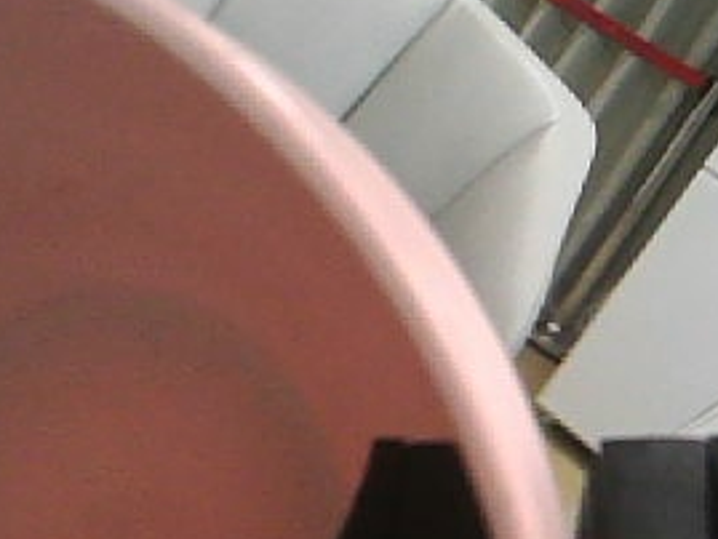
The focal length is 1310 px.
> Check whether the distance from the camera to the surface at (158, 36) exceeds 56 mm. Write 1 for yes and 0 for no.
1
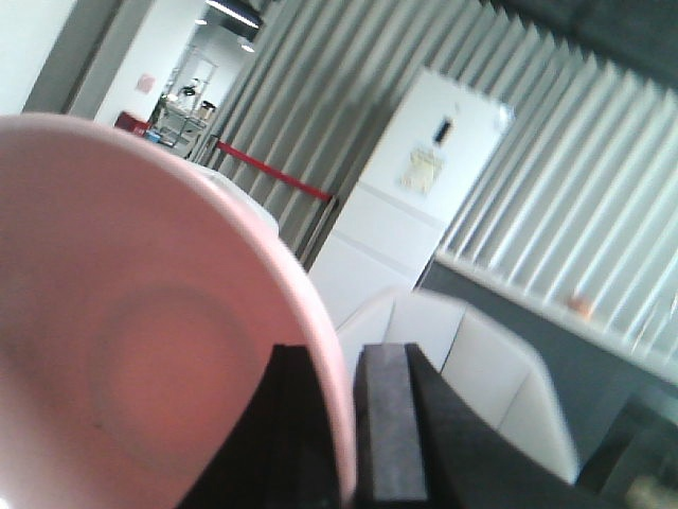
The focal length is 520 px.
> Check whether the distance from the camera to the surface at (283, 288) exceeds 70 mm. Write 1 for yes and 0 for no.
1
